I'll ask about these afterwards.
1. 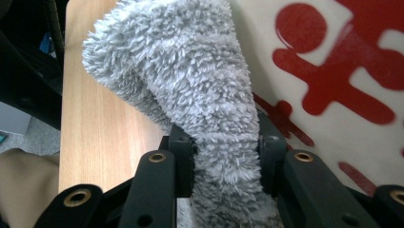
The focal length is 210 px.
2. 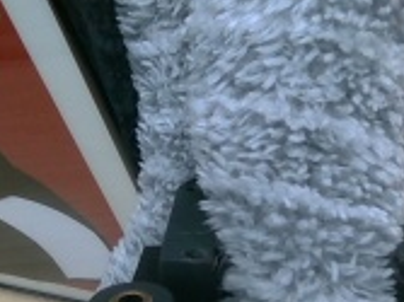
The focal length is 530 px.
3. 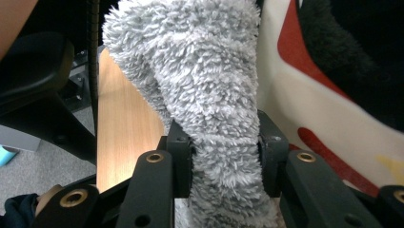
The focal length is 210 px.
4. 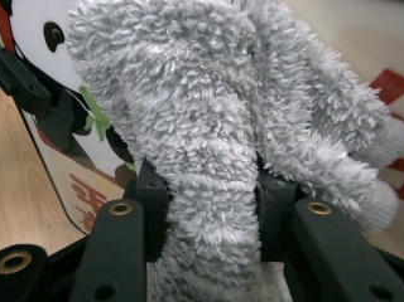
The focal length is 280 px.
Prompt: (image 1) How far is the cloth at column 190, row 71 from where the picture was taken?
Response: Around 3.1 in

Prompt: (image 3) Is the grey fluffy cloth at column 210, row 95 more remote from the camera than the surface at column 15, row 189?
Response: No

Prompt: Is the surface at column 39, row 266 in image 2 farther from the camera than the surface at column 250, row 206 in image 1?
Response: Yes

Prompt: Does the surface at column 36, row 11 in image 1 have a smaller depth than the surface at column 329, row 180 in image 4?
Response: No

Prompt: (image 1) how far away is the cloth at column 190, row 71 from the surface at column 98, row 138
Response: Around 6.4 in

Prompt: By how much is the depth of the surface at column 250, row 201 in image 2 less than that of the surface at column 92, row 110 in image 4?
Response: 2.9 in

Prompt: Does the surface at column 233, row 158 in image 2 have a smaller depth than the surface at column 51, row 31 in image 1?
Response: Yes

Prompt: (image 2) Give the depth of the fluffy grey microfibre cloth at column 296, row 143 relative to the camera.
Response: Around 3.0 in

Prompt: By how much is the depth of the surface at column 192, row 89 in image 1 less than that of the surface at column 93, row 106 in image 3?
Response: 9.2 in

